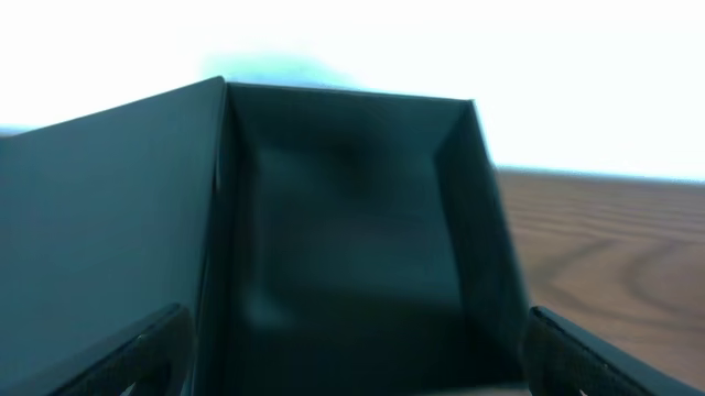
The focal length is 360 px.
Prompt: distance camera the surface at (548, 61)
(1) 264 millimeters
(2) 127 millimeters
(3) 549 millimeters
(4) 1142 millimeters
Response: 1

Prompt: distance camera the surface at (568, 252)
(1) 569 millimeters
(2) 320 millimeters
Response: 2

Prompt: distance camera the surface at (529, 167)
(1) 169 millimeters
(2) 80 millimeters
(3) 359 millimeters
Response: 3

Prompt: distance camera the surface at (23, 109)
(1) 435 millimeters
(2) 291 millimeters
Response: 2

